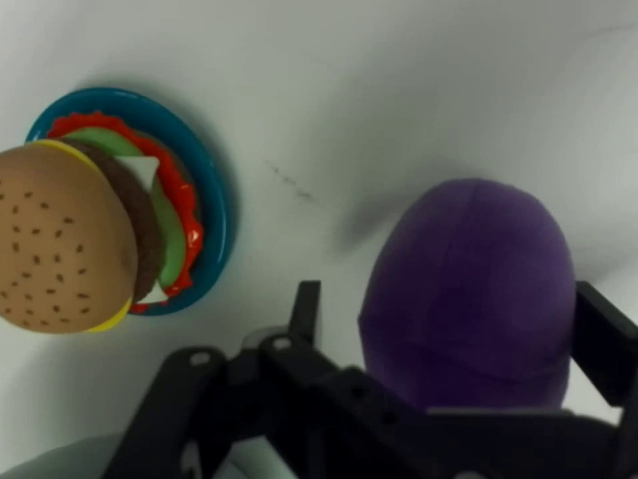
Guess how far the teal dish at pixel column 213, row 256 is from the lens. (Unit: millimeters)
201 mm
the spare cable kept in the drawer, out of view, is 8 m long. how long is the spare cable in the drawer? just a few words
8 m long
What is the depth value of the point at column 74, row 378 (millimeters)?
263 mm
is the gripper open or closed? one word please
open
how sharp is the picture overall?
a bit soft and blurry
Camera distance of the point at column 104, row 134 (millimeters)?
182 mm
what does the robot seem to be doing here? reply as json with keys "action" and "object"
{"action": "grasping or handling", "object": "rounded purple item"}
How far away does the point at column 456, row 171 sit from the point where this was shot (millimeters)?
175 mm
